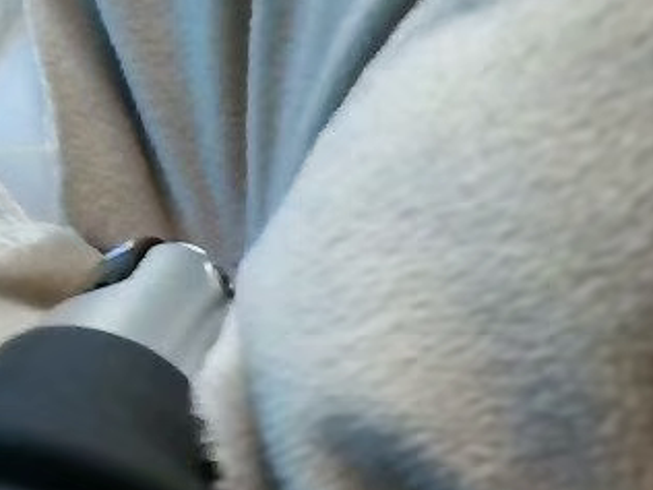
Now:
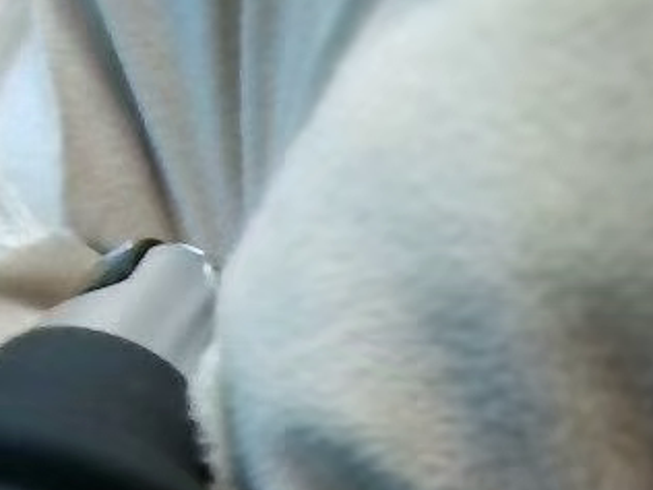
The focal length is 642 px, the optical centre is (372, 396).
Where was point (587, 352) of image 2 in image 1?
moved
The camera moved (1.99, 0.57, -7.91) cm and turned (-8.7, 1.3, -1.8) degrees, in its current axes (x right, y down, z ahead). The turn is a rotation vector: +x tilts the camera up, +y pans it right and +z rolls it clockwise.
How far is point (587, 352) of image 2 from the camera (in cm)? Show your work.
In image 1: it moved, so can't triangulate
Estimated depth ≈ 6.0 cm
